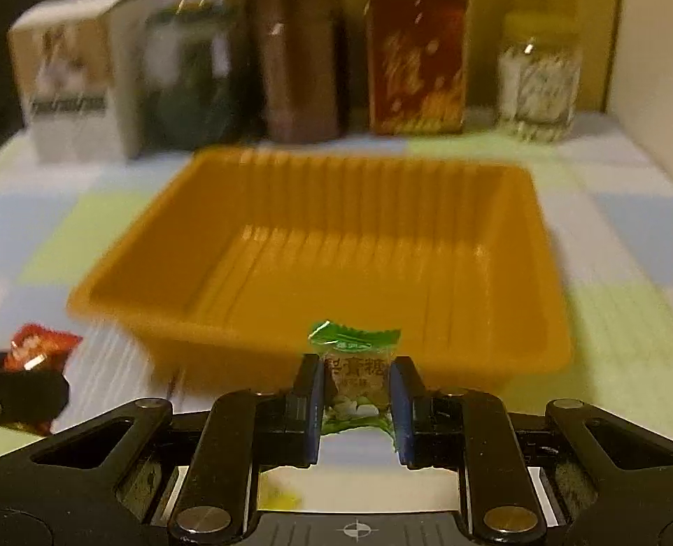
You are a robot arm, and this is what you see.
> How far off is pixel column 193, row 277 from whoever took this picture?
0.378 m
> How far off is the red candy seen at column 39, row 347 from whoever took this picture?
0.173 m
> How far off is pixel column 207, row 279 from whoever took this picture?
0.387 m
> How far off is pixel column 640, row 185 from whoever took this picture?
0.474 m
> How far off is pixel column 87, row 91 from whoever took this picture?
0.499 m
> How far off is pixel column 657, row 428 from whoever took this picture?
0.253 m
